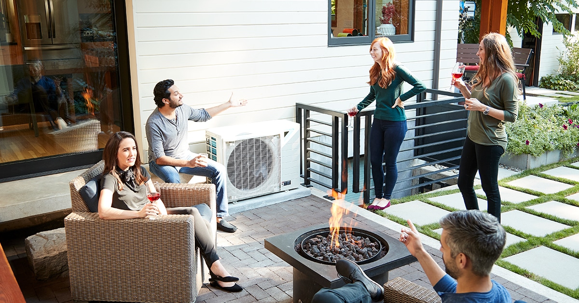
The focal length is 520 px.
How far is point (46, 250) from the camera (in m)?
3.506
